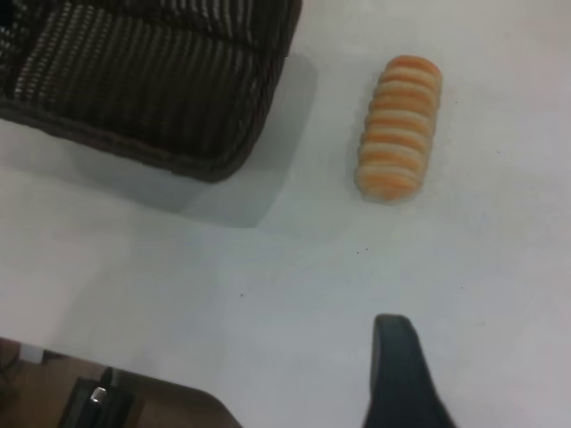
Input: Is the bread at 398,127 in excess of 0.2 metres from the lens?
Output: yep
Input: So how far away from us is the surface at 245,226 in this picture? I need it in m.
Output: 0.513
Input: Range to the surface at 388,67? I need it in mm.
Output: 519
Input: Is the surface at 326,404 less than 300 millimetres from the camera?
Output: nope
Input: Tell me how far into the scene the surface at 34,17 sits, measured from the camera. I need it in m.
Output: 0.553
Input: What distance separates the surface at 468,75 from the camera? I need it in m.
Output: 0.549
